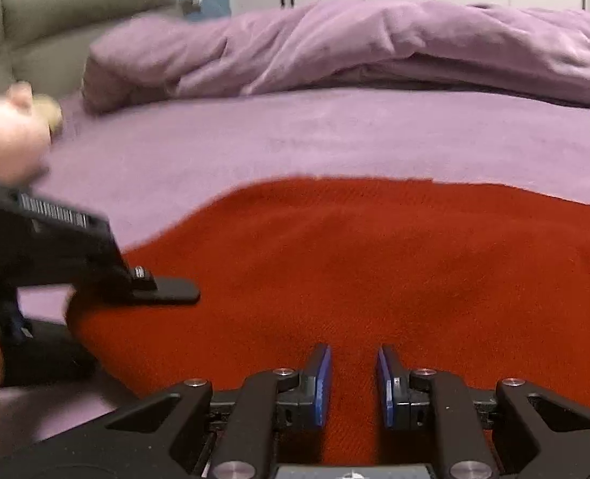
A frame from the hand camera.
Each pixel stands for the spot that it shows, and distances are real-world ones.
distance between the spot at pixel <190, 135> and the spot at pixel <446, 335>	56.1 cm
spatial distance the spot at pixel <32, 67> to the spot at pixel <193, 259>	136.3 cm
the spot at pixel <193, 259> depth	25.9 cm
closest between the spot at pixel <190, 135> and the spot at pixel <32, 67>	the spot at pixel <190, 135>
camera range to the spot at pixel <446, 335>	16.4 cm
